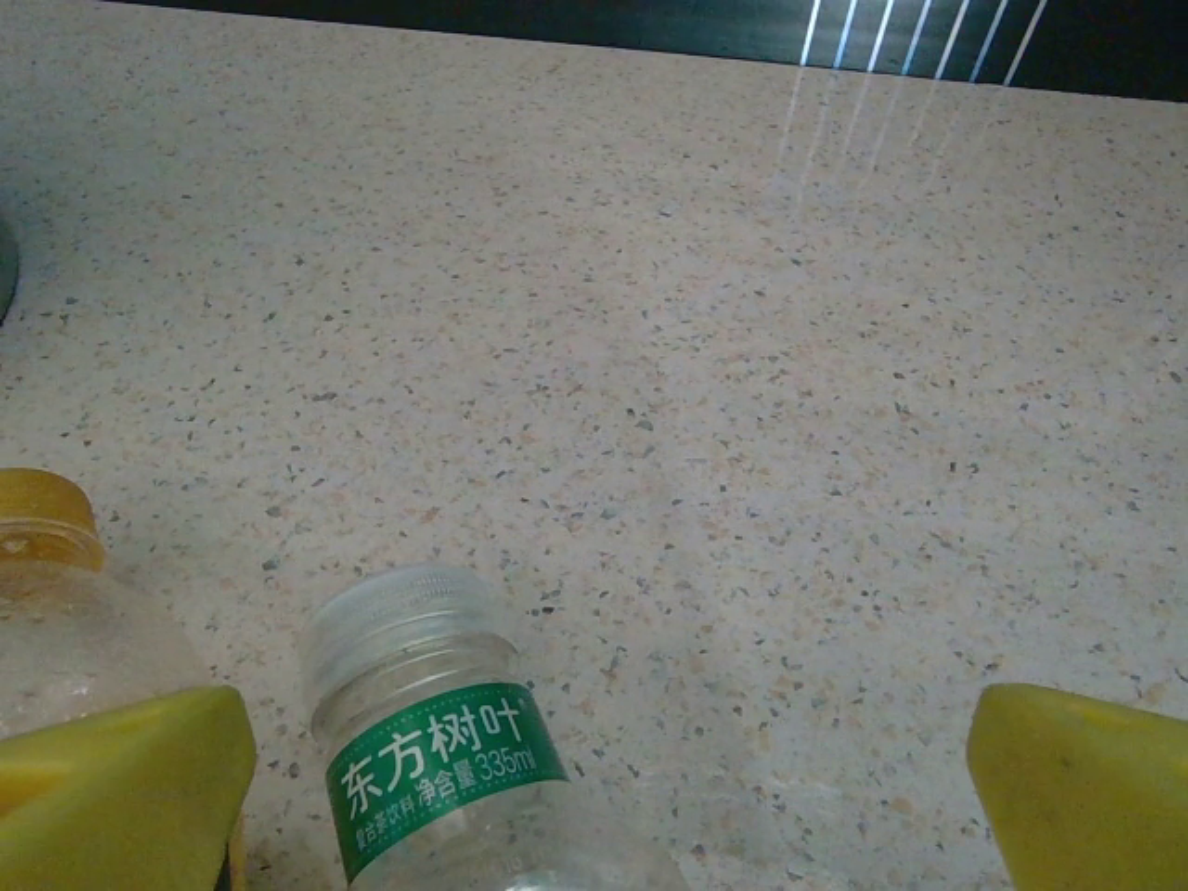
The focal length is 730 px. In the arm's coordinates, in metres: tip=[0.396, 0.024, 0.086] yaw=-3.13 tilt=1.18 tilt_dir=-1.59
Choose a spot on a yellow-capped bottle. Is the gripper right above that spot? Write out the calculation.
Yellow-capped bottle: at (56, 613)
Where the gripper would land: (596, 797)
Offset right in the picture ≈ -0.098 m
Offset up in the picture ≈ 0.029 m
Picture right, in the arm's axes = (cos(yaw), sin(yaw)) = (cos(-3.13), sin(-3.13)) = (-1.000, -0.012)
Picture up, in the arm's axes = (-sin(yaw), cos(yaw)) = (0.012, -1.000)
Move = offset right × picture right + offset up × picture up = -0.098 × (-1.000, -0.012) + 0.029 × (0.012, -1.000) = (0.098, -0.028) m
New position = tip + move = (0.396, 0.024) + (0.098, -0.028) = (0.494, -0.004) m
Distance to move = √(0.098² + (-0.028)²) = 0.102 m
Lined up (within 0.02 m)? 0.102 ≥ 0.02, so no
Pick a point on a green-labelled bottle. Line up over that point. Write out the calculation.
Green-labelled bottle: at (437, 745)
Where the gripper would land: (596, 797)
Offset right in the picture ≈ -0.026 m
Offset up in the picture ≈ 0.006 m
Picture right, in the arm's axes = (cos(yaw), sin(yaw)) = (cos(-3.13), sin(-3.13)) = (-1.000, -0.012)
Picture up, in the arm's axes = (-sin(yaw), cos(yaw)) = (0.012, -1.000)
Move = offset right × picture right + offset up × picture up = -0.026 × (-1.000, -0.012) + 0.006 × (0.012, -1.000) = (0.026, -0.006) m
New position = tip + move = (0.396, 0.024) + (0.026, -0.006) = (0.422, 0.018) m
Distance to move = √(0.026² + (-0.006)²) = 0.027 m
Lined up already (within 0.02 m)? 0.027 ≥ 0.02, so no
